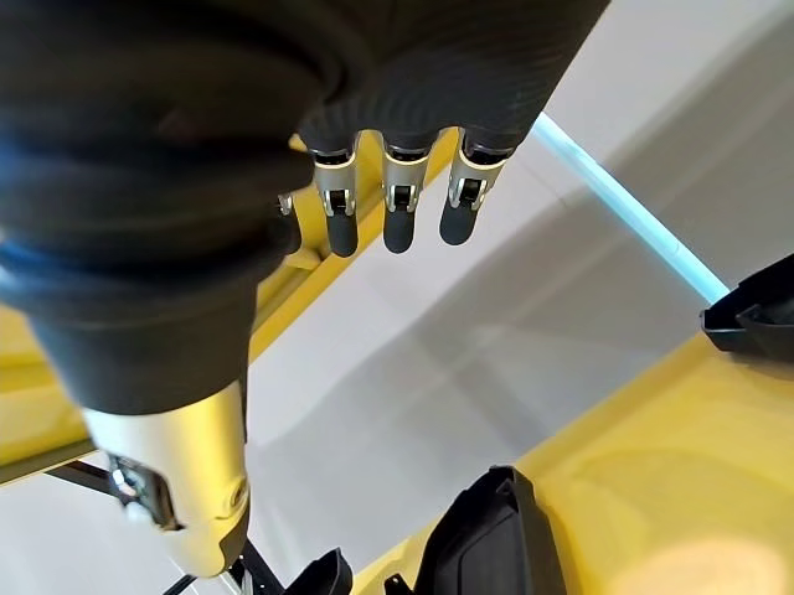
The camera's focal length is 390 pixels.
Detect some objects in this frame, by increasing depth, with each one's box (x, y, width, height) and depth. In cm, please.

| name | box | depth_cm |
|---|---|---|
| black plastic part | [439, 200, 40, 45] | 16.4 |
| black plastic part | [383, 208, 33, 46] | 17.9 |
| black plastic part | [326, 212, 33, 46] | 18.2 |
| black plastic part | [46, 461, 66, 34] | 50.3 |

